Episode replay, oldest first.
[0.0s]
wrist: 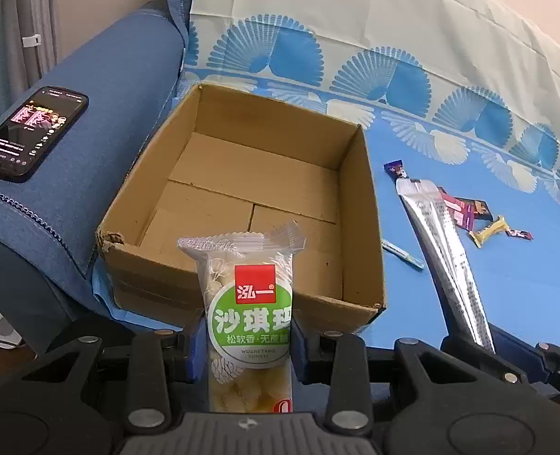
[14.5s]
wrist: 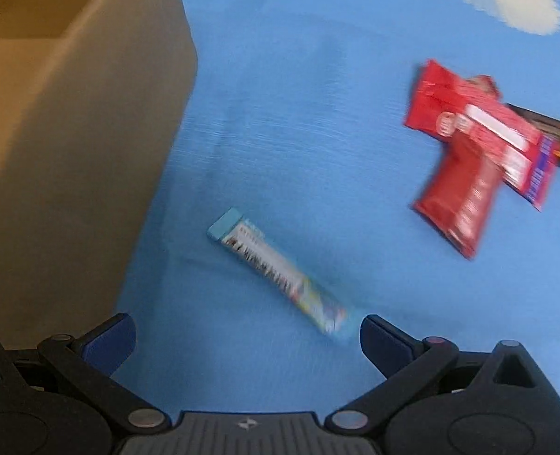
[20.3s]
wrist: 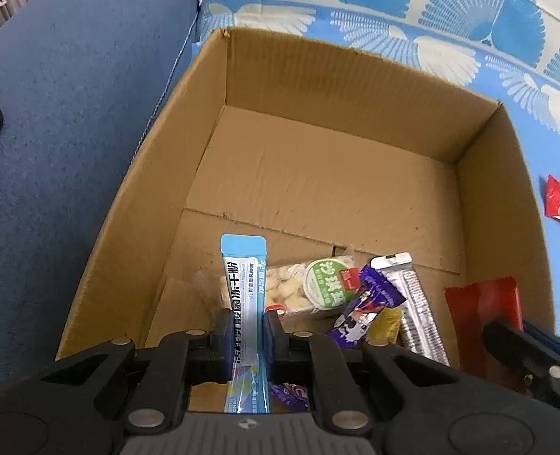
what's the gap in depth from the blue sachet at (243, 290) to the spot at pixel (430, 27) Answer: 0.332 metres.
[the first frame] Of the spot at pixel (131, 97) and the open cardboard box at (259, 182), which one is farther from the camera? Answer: The open cardboard box at (259, 182).
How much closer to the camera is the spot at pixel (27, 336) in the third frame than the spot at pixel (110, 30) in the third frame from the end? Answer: 0.401 metres.
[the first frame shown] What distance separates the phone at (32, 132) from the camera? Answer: 0.297 metres.
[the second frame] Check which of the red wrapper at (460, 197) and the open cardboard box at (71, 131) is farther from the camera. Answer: The red wrapper.
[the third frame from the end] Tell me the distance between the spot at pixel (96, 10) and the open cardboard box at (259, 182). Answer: 0.829 metres.
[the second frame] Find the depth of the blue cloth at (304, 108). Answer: 0.242 metres.
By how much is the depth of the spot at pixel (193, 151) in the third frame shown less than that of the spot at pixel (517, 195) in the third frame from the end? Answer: 0.510 metres.
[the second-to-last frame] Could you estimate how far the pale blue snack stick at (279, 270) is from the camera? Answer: 0.206 metres.
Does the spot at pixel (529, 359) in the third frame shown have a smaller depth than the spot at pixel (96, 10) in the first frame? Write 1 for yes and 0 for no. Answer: 1
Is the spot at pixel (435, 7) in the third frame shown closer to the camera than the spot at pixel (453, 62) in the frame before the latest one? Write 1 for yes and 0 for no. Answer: 0
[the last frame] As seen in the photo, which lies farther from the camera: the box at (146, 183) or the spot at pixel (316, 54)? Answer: The spot at pixel (316, 54).
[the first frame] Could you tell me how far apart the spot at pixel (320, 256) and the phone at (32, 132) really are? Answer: 0.398 metres.
